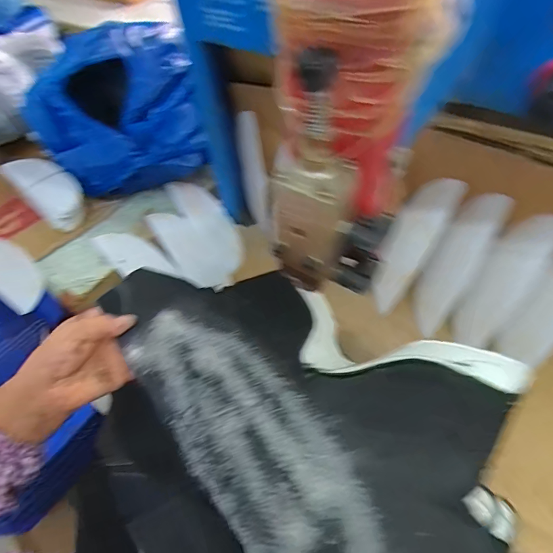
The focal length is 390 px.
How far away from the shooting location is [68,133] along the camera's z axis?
2.120 feet

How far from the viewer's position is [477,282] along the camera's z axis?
494 millimetres

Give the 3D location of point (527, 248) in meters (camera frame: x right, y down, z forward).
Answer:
(0.295, -0.033, 0.453)

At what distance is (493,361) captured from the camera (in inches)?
11.14

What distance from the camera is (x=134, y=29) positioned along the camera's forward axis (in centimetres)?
74.3

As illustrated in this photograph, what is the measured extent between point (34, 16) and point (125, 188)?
60.7cm

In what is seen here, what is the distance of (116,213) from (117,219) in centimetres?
2.1

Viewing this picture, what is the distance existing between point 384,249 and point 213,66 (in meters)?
0.350

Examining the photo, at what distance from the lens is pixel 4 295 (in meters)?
0.593

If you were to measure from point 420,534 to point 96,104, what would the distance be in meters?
0.829

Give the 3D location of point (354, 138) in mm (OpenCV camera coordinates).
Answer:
(37, -65, 182)

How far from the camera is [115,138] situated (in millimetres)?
627

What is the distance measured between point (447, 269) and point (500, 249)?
66 mm

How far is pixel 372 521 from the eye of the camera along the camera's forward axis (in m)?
0.217

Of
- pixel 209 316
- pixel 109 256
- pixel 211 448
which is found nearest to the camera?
pixel 211 448

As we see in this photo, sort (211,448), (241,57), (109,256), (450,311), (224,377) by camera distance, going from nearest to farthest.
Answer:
(211,448)
(224,377)
(241,57)
(450,311)
(109,256)

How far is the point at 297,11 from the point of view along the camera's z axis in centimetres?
15.3

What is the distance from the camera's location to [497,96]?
29.6 cm

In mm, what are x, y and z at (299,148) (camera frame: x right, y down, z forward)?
(11, -62, 187)

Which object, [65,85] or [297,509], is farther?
[65,85]

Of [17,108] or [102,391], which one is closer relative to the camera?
[102,391]

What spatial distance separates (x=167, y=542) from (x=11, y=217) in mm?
619

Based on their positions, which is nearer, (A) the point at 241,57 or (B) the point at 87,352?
(B) the point at 87,352
